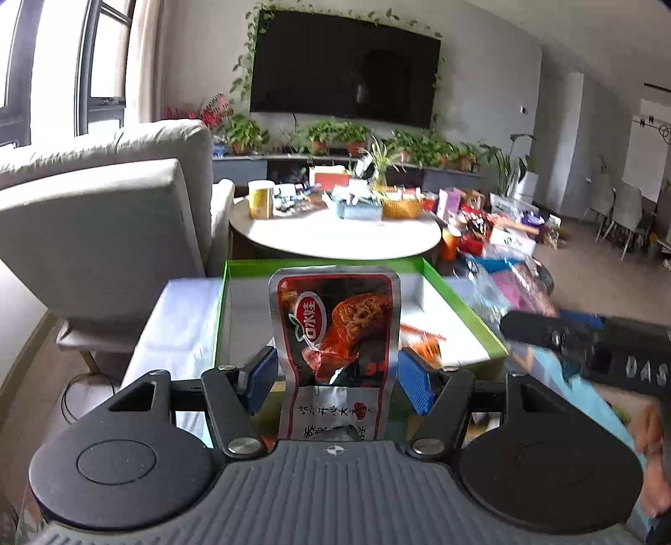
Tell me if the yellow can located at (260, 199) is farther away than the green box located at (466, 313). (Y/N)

Y.

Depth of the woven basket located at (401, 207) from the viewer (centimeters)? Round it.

110 cm.

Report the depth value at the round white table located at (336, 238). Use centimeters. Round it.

90 cm.

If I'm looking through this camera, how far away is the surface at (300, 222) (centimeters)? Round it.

100 cm.

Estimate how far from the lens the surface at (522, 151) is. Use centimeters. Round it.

284 cm.

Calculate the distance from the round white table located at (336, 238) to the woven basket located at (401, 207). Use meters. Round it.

0.34 m.

